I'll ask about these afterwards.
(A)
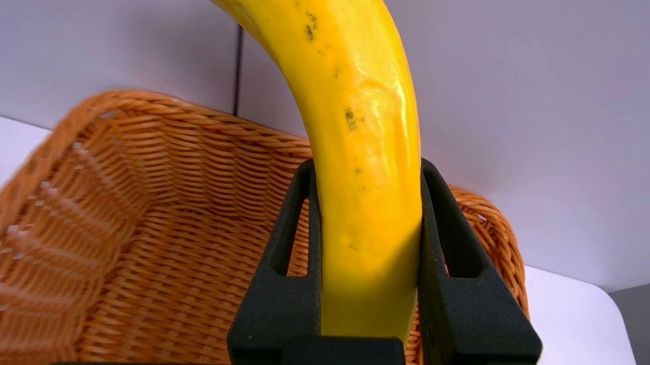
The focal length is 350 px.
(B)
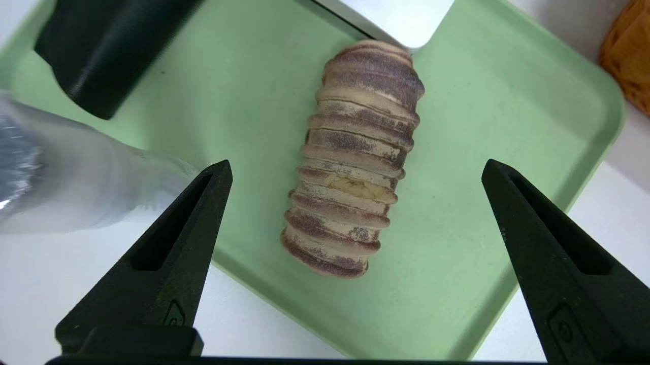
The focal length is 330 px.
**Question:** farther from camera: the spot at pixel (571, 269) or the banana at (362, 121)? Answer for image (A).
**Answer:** The spot at pixel (571, 269)

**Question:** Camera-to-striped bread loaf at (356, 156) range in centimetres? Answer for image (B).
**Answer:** Approximately 19.2 cm

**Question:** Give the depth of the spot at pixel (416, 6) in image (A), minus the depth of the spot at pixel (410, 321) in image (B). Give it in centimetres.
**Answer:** -8.0 cm

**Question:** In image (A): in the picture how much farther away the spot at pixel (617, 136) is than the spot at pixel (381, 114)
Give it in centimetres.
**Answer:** Approximately 11.1 cm

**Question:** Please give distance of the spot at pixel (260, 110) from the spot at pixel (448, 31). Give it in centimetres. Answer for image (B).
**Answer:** Approximately 14.7 cm

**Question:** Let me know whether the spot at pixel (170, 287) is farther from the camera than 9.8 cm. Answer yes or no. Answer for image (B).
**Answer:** No

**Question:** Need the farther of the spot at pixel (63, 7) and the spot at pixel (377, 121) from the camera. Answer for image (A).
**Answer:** The spot at pixel (63, 7)

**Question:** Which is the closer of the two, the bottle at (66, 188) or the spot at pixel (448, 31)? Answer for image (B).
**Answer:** The bottle at (66, 188)

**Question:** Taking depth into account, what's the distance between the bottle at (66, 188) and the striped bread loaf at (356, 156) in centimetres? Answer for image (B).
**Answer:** Approximately 13.5 cm

